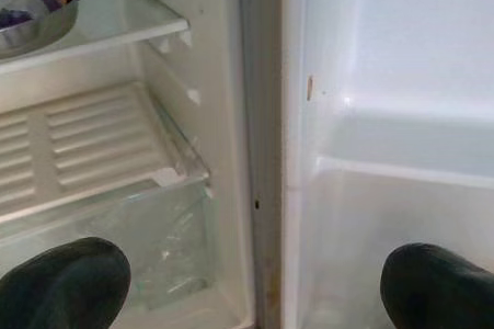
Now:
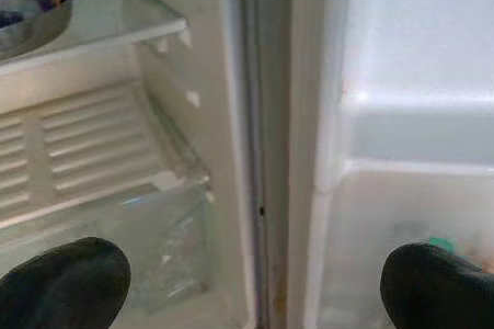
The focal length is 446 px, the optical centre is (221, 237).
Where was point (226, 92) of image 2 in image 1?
[225, 90]
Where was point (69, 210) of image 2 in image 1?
[72, 204]
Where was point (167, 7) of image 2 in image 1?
[168, 8]
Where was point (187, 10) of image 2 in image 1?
[188, 11]
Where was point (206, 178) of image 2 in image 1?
[206, 174]
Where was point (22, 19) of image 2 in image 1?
[30, 18]
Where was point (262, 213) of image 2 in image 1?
[257, 208]
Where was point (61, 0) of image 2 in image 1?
[67, 1]
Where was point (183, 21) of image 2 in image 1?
[184, 22]
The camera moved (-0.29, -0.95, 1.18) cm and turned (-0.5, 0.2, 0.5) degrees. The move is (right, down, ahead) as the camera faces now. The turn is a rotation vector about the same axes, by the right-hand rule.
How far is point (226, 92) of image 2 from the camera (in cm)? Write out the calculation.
Match in image 1: (225, 90)
Lens distortion: small
Without the rotation = (225, 90) rotated by (0.5, -0.2, -0.5) degrees = (222, 86)
Shift in y = 86 - 92 = -6 px, too small to triangulate
Depth: about 34.8 cm
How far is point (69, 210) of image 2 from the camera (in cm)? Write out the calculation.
Match in image 1: (72, 204)
Lens distortion: small
Without the rotation = (72, 204) rotated by (0.5, -0.2, -0.5) degrees = (70, 201)
Shift in y = 201 - 210 = -9 px, too small to triangulate
Depth: about 46.8 cm
